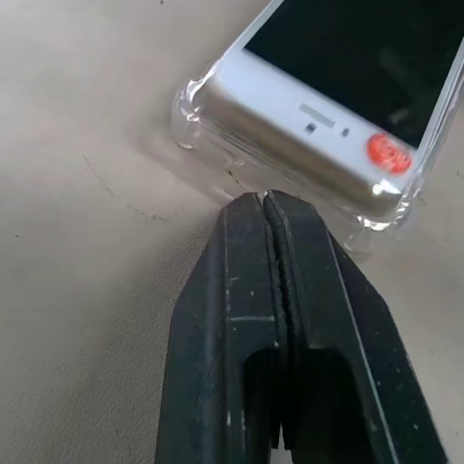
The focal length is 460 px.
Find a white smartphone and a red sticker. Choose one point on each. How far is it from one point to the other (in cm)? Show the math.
White smartphone: at (340, 79), depth ≈ 11.8 cm
Red sticker: at (386, 154), depth ≈ 10.8 cm
Offset across the image ≈ 2.2 cm
Depth offset = 11.8 - 10.8 = 1.0 cm
Distance = √(offset across the image² + depth offset²) = √(2.2² + 1.0²) = 2.4 cm
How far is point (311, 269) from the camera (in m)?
0.07
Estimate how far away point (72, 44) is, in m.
0.12
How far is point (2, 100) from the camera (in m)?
0.11
